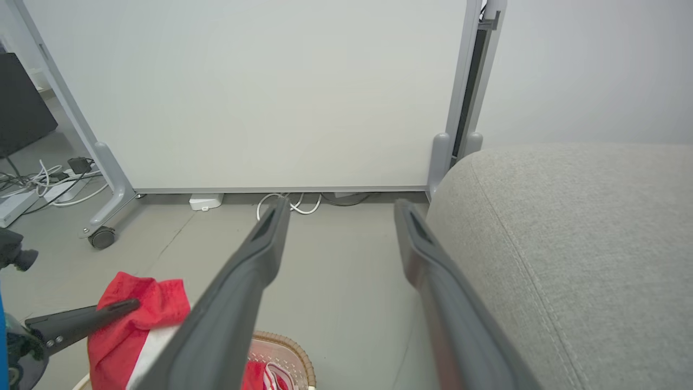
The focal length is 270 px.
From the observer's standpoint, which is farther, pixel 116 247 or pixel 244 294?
pixel 116 247

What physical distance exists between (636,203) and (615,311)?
0.134 meters

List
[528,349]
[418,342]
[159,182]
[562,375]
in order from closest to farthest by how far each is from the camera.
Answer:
[562,375], [528,349], [418,342], [159,182]

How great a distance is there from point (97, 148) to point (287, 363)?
2.679 ft

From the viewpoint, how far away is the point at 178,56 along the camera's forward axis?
583mm

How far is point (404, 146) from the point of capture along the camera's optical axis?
687 millimetres

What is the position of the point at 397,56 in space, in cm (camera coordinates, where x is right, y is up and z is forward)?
(11.4, 29.2, 56.1)

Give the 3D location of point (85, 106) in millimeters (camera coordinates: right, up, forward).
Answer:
(-687, 227, 669)

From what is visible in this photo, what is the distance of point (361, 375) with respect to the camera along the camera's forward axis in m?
0.450

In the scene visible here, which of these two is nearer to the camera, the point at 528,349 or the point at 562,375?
the point at 562,375

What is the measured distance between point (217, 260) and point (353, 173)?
42.3cm

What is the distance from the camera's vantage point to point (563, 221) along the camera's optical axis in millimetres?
236

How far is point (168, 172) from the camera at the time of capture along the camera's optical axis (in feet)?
2.559

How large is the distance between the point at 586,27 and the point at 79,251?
1.354m

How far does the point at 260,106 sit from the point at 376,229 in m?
0.438

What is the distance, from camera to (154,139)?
715mm

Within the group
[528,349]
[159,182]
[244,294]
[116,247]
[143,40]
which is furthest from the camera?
[159,182]

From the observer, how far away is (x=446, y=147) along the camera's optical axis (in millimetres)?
677

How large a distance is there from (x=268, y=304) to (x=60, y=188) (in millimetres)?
1050

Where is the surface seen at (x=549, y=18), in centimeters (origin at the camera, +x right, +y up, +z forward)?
(40.4, 34.3, 49.4)

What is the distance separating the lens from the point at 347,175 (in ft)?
2.465

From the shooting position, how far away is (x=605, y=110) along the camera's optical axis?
59.1 cm
